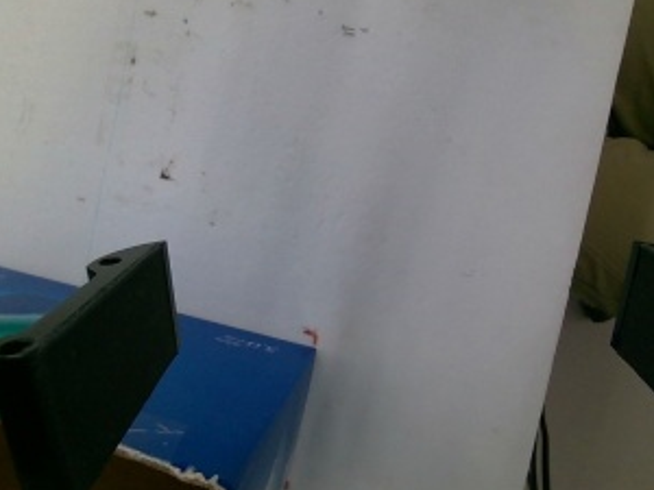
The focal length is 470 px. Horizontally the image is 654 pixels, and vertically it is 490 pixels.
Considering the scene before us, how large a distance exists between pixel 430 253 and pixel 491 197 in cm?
4.9

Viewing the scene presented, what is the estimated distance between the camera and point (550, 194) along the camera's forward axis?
272mm

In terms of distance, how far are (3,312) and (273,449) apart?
14.6 cm

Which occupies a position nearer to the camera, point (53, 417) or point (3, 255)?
point (53, 417)

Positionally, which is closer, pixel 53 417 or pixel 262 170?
pixel 53 417

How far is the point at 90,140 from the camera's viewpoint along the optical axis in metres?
0.310

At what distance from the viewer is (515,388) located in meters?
0.274

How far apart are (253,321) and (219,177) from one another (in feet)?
0.302

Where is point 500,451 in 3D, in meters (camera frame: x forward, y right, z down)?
(0.275, 0.104, 0.124)

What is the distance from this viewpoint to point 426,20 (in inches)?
11.12

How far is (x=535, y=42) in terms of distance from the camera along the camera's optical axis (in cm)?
27.4

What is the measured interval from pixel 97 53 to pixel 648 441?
1.041 meters

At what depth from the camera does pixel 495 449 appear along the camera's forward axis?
0.275 meters

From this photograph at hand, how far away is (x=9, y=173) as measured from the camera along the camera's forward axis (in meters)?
0.317

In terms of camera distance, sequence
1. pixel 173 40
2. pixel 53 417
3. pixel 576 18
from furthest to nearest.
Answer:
pixel 173 40 → pixel 576 18 → pixel 53 417

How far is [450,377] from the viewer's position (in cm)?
27.9

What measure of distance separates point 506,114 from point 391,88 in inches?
2.78

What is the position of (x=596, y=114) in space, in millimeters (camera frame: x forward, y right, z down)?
(269, 159, -77)

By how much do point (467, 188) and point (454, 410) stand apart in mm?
134

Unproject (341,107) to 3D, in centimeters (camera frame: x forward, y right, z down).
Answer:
(28.9, 0.9, -8.3)

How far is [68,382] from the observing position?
0.069 m

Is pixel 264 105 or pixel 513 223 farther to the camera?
pixel 264 105

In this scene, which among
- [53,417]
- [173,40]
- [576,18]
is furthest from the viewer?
[173,40]
